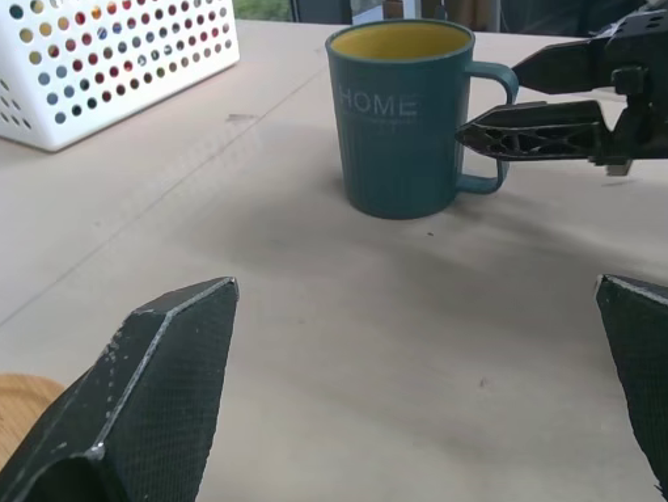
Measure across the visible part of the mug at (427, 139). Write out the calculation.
Real span ≈ 11.0 cm
Endpoints: (412, 20), (437, 211)
Apparent span = √((437 - 412)² + (211 - 20)²) = 193 px
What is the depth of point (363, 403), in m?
0.199
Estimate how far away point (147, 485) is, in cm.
6.5
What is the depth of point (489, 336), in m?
0.222
